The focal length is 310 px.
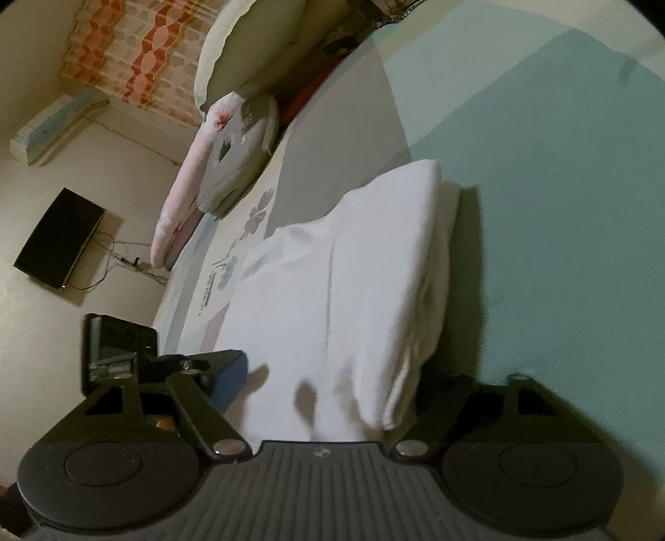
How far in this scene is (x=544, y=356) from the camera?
0.09 metres

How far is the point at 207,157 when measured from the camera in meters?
0.89

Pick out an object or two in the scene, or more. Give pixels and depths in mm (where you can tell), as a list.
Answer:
- white garment (341,271): 146 mm
- wall-mounted television (57,237): 1479 mm
- air conditioner (57,125)
- folded quilt (232,137): 694 mm
- bedsheet (540,187): 108 mm

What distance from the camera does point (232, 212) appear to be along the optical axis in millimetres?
697

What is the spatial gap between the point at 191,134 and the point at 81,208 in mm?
1320

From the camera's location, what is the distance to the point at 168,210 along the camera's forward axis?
3.777 ft

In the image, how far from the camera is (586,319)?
76mm

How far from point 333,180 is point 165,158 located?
9.328 ft

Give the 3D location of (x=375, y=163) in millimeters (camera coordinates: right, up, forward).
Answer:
(45, 103, 243)

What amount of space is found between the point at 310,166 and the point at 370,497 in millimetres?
383

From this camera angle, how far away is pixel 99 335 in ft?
0.78

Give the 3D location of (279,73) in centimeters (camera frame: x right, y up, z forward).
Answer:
(-10.4, 52.7, 62.7)

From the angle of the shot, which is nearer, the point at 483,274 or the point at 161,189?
the point at 483,274

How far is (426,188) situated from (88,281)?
2192mm

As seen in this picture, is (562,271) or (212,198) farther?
(212,198)

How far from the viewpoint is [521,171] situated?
4.69 inches

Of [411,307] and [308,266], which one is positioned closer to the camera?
[411,307]

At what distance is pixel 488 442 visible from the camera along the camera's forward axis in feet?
0.17
